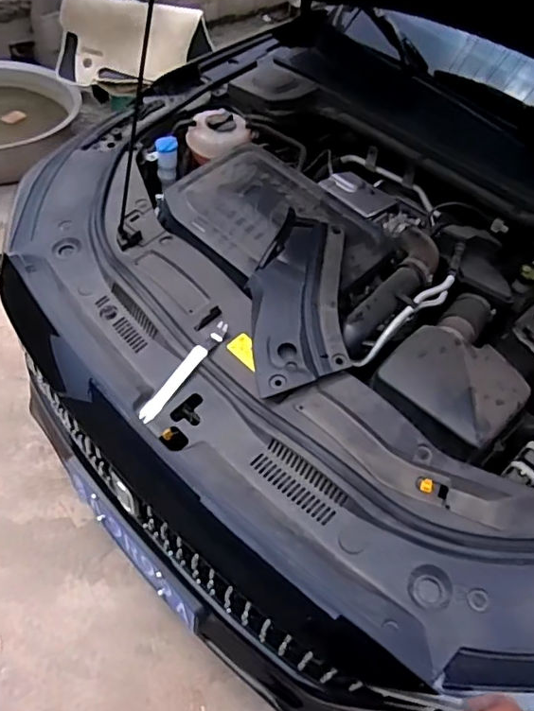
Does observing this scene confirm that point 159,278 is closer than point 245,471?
No

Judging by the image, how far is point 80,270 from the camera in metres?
1.17

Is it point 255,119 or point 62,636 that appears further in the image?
point 255,119

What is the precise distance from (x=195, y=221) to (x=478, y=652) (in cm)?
95.8

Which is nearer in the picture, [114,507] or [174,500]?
[174,500]

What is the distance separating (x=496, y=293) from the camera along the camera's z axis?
122.6cm

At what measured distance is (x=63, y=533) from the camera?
155.2cm

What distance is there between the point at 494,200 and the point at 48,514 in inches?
57.76

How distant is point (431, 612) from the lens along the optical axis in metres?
0.82

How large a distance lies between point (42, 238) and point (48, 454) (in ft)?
2.53

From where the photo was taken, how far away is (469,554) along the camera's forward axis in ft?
2.80

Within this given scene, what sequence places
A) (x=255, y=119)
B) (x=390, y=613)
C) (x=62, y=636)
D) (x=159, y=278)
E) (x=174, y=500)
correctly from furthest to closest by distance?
(x=255, y=119)
(x=62, y=636)
(x=159, y=278)
(x=174, y=500)
(x=390, y=613)

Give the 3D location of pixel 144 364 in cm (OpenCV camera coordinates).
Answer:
(-22.9, 1.7, 104.0)

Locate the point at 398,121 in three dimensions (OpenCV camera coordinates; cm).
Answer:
(35.8, -64.0, 156.8)

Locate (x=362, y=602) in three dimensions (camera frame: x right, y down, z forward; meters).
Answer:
(0.138, 0.359, 0.806)

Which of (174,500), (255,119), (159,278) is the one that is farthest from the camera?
(255,119)

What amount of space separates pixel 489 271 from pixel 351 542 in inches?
28.89

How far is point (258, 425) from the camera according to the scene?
0.95 metres

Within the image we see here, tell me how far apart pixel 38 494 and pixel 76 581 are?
297 mm

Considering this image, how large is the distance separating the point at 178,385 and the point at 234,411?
0.12 m

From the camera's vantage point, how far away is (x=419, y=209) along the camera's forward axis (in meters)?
1.57

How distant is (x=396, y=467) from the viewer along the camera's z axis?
36.01 inches

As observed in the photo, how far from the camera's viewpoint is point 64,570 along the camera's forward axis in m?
1.49
